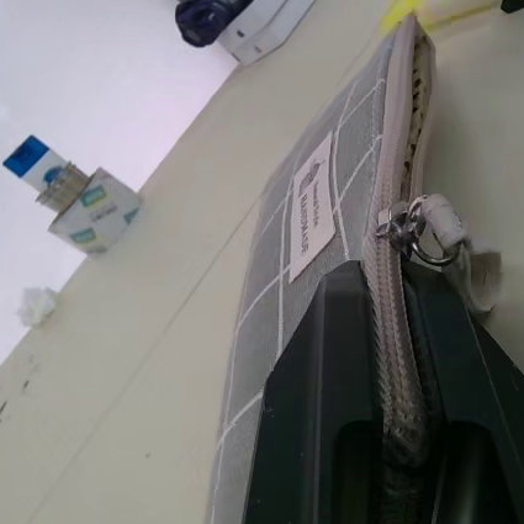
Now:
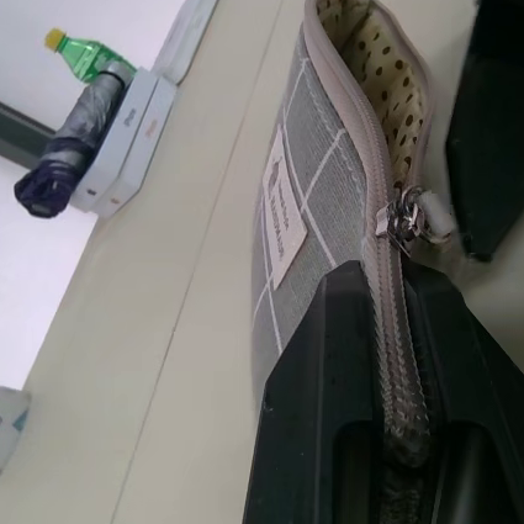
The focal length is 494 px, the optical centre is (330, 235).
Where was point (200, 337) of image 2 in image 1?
hidden
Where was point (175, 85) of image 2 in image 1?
out of view
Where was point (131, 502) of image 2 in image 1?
[206, 301]
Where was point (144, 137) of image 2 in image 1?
out of view
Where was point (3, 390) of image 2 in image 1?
[123, 186]
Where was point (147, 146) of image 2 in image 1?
[302, 4]
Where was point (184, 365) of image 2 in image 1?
hidden
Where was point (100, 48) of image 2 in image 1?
out of view
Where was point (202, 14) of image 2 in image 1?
out of view
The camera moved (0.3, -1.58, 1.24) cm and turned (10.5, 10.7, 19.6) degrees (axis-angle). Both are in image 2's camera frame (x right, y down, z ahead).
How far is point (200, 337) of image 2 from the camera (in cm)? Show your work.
Match in image 1: hidden, so can't triangulate
Estimated depth ≈ 27.2 cm
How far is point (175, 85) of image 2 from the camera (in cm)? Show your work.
Match in image 1: out of view, so can't triangulate
Estimated depth ≈ 65.0 cm
